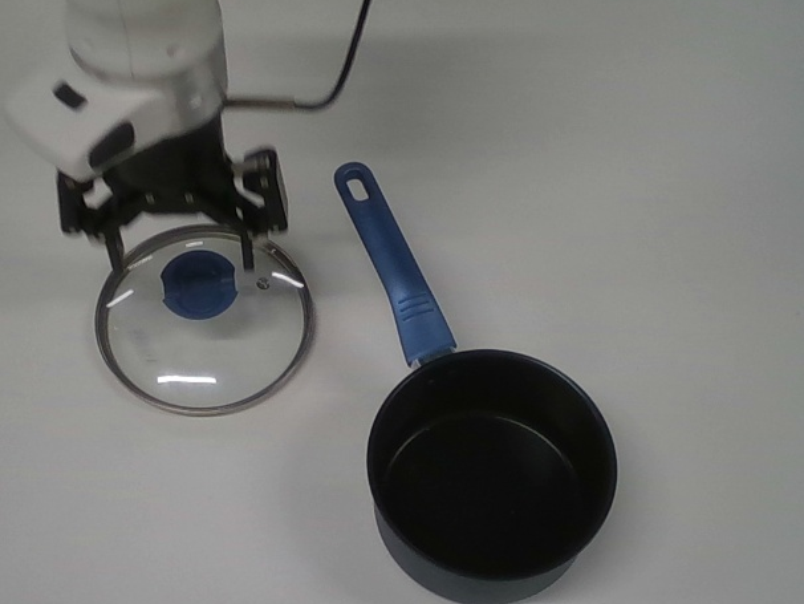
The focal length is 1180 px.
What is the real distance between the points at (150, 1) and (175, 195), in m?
0.186
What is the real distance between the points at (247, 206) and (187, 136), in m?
0.119
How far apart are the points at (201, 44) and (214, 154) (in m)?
0.098
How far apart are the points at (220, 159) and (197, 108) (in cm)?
7.1
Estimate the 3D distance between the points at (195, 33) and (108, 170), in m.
0.147
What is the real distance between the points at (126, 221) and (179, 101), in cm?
14.1
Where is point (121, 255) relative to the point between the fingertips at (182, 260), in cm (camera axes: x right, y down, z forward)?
-4.1, -0.2, -1.2
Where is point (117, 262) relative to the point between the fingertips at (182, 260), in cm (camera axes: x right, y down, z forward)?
-4.3, 0.3, -1.8
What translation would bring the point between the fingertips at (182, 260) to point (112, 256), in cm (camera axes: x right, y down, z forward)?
-4.5, 0.0, -2.4
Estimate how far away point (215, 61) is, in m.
0.674
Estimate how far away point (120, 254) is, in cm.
84.4
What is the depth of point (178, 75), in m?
0.655
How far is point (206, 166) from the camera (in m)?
0.739
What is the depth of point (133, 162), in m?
0.720
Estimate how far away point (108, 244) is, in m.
0.821
